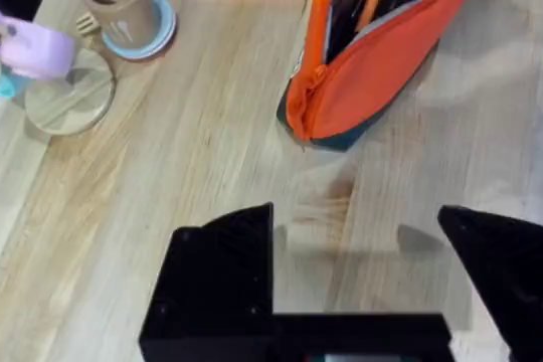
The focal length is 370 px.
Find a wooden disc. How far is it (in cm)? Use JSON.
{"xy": [68, 102], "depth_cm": 38.7}
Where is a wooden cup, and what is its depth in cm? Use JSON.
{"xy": [129, 18], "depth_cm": 34.6}
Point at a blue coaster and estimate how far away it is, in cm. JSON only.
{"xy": [140, 53], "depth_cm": 38.2}
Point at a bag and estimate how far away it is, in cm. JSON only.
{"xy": [341, 92], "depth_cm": 28.1}
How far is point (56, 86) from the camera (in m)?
0.388
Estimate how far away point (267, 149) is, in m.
0.350
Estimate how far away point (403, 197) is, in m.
0.320
